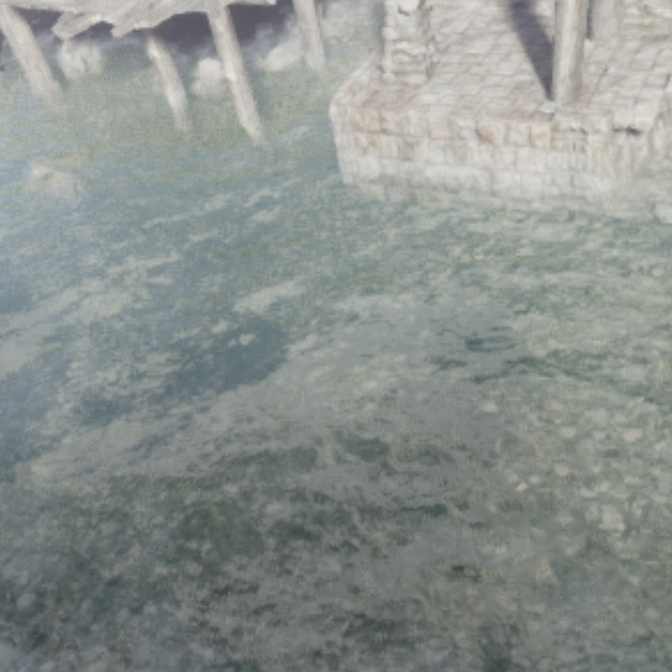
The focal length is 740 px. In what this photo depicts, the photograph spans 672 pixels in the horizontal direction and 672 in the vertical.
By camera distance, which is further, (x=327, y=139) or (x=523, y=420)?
(x=327, y=139)

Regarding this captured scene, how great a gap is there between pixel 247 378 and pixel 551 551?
5101 millimetres

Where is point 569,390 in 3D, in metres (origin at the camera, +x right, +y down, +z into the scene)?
(2.98, 0.75, 9.28)

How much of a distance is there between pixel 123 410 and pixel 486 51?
27.6 feet

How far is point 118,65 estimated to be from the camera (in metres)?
20.2

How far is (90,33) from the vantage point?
20980 mm

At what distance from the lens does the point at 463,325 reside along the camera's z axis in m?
10.6

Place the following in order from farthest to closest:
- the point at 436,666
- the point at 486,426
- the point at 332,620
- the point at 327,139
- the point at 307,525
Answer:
the point at 327,139 → the point at 486,426 → the point at 307,525 → the point at 332,620 → the point at 436,666

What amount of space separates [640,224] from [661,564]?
5836 millimetres

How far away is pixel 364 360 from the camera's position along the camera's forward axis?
1055cm

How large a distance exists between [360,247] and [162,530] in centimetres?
586

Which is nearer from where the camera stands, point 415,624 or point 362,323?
point 415,624

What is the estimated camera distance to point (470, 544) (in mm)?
7867

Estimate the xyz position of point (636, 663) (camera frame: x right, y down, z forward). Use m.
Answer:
(2.86, 3.12, 6.46)

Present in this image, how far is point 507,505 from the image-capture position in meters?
8.17

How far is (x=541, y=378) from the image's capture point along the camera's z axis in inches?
376

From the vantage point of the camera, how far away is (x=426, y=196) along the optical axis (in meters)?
13.1

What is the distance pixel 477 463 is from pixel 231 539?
10.2 ft

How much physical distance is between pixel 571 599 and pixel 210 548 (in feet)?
13.7

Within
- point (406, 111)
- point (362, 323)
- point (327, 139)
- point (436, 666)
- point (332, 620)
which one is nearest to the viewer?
point (436, 666)

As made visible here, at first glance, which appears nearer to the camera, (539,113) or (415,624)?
(415,624)

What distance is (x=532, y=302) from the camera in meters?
10.7

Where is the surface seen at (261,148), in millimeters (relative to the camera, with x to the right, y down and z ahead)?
(-1465, -3572, 15705)
